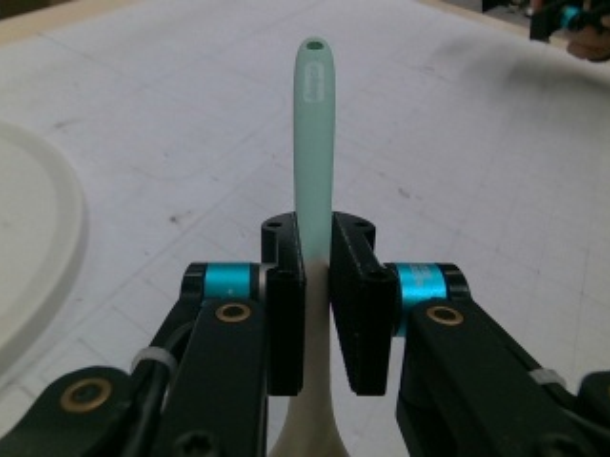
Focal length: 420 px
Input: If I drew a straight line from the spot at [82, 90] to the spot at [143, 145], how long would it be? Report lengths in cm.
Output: 8.6 cm
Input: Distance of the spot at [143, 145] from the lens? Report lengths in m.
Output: 0.267 m
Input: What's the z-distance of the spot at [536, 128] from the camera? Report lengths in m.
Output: 0.368 m
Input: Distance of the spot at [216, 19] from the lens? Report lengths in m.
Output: 0.425 m
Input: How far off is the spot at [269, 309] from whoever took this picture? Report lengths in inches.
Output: 3.0 in
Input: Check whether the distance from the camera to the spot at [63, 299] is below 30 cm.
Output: yes
